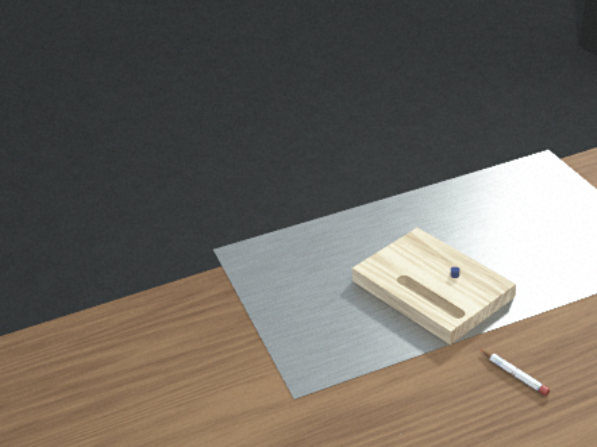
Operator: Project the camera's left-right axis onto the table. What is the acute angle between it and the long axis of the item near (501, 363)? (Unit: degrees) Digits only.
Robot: 50
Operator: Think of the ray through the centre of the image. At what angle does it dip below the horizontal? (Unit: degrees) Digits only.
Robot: 36
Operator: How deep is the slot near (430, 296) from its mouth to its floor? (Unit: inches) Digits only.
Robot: 0.6
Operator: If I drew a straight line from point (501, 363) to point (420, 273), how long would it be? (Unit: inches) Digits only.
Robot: 6.3
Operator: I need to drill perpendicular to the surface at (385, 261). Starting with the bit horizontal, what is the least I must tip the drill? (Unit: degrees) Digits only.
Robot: 90
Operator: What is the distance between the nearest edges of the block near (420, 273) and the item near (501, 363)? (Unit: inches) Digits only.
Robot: 1.2
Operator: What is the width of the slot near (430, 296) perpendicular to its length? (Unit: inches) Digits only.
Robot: 0.7
